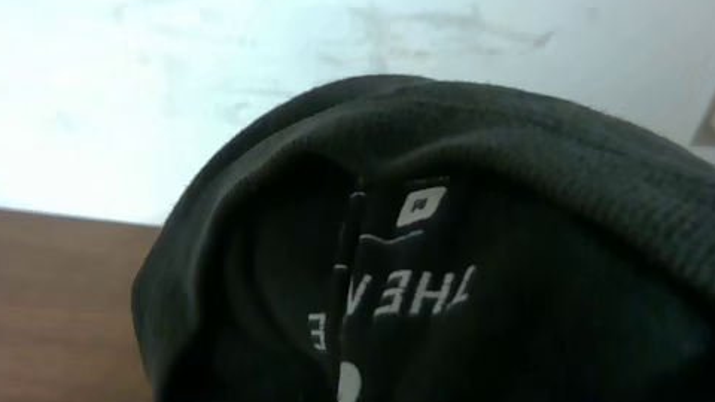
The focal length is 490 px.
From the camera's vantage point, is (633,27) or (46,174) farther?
(46,174)

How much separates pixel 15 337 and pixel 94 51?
0.653ft

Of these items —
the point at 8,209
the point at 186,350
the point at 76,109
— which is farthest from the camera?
the point at 8,209

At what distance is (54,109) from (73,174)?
62 millimetres

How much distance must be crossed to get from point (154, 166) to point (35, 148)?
9.5 cm

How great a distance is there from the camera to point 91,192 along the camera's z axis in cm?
39.9

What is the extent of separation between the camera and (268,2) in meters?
0.258

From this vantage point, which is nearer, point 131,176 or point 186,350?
point 186,350

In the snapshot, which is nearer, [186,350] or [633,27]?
[186,350]

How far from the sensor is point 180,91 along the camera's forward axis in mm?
312

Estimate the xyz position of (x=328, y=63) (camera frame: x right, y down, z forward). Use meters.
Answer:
(-0.016, -0.079, 0.277)

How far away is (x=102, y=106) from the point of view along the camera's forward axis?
1.093 ft

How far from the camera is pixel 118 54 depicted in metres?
0.301

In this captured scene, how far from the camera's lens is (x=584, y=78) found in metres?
0.251

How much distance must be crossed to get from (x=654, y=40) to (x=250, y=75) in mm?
222

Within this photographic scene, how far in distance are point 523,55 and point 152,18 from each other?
0.210 m

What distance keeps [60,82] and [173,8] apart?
111mm

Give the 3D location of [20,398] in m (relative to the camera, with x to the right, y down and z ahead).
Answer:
(-0.204, 0.119, 0.309)

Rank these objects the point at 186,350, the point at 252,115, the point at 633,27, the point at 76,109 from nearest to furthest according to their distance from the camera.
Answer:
1. the point at 186,350
2. the point at 633,27
3. the point at 252,115
4. the point at 76,109

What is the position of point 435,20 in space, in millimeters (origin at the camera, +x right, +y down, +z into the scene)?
(41, -95, 247)

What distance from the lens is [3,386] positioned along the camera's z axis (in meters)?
0.315

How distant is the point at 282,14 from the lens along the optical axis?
261 mm

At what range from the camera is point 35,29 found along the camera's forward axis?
0.301 m
